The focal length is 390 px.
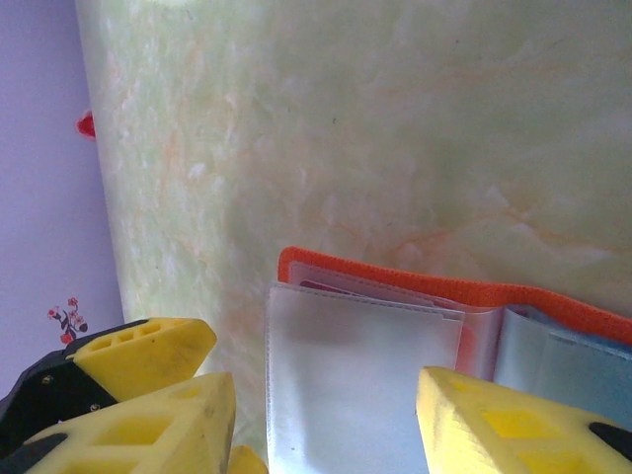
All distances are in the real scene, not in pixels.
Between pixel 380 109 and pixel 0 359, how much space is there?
2.084ft

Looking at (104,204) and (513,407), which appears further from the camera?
(104,204)

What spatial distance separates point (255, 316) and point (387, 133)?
0.440ft

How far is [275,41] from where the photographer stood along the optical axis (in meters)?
0.160

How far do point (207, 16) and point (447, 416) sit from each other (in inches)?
8.40

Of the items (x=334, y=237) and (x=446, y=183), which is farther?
(x=334, y=237)

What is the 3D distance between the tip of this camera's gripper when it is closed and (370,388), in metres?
0.024

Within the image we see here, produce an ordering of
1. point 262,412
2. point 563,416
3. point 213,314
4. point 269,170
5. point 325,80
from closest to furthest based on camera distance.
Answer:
point 563,416 < point 325,80 < point 269,170 < point 262,412 < point 213,314

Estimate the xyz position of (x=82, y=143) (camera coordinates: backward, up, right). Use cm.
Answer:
(-52.7, 13.0, -32.7)

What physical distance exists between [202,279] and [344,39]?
19.0 centimetres

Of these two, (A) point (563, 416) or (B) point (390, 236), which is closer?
(A) point (563, 416)

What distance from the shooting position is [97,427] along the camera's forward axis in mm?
66

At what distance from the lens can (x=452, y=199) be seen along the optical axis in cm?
10.9

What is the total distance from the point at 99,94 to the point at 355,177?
1.291 feet

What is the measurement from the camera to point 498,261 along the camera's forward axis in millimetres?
102

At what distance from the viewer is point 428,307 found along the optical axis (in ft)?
0.350

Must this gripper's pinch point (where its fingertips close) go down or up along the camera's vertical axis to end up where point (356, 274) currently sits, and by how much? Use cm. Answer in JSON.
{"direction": "up", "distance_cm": 2.3}

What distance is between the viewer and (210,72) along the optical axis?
208 mm

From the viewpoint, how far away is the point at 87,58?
1.399 ft

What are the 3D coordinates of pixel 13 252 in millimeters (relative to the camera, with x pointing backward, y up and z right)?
(-502, -19, -403)

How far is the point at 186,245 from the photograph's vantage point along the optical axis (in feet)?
0.924

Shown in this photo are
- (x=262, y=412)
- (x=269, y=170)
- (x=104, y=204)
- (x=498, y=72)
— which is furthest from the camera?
(x=104, y=204)

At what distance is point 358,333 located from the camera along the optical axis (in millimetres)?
111

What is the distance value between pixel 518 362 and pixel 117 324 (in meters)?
0.638

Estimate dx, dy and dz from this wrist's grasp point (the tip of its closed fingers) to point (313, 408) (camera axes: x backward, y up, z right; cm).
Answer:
(-2.9, -1.8, -0.3)

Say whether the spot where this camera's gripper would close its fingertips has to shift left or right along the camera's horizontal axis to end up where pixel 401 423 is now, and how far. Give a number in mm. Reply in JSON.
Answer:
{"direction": "right", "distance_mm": 22}

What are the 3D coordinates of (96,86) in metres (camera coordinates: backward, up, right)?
(-0.416, 0.166, -0.244)
